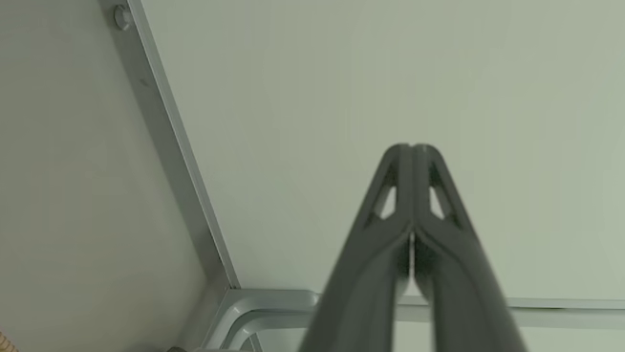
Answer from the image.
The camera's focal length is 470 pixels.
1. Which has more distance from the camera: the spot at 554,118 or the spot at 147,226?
spot at 147,226
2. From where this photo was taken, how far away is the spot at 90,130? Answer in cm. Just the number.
67.5
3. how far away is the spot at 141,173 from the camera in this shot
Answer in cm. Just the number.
78.3
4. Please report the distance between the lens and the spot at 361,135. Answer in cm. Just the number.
68.7
